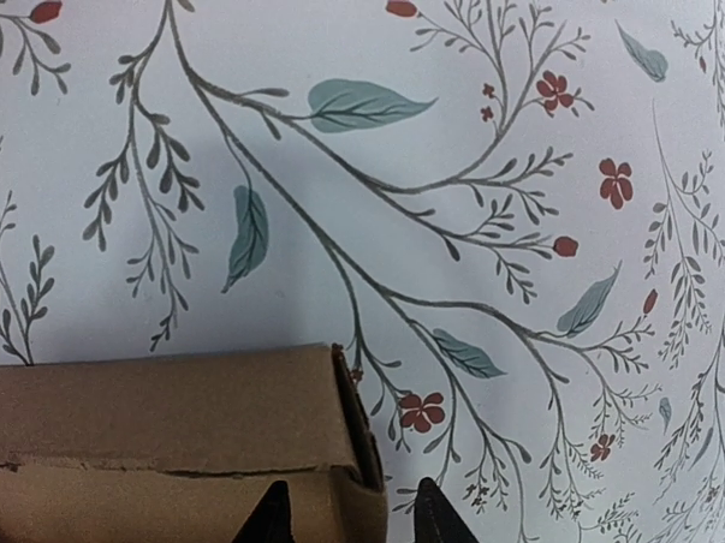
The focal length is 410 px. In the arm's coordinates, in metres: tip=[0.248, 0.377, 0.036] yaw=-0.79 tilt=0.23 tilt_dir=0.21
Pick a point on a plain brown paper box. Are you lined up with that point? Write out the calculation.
Plain brown paper box: at (233, 419)
Going straight down, the gripper lands at: (339, 441)
Error right in the image ≈ -0.024 m
Error up in the image ≈ 0.028 m
Image right, in the arm's axes = (cos(yaw), sin(yaw)) = (cos(-0.79), sin(-0.79)) = (0.704, -0.710)
Image up, in the arm's axes = (-sin(yaw), cos(yaw)) = (0.710, 0.704)
Move = error right × image right + error up × image up = -0.024 × (0.704, -0.710) + 0.028 × (0.710, 0.704) = (0.003, 0.037) m
Goal = tip + move = (0.248, 0.377) + (0.003, 0.037) = (0.251, 0.414) m
Distance to move = √(0.003² + 0.037²) = 0.037 m
Lined up (within 0.02 m)? 0.037 ≥ 0.02, so no
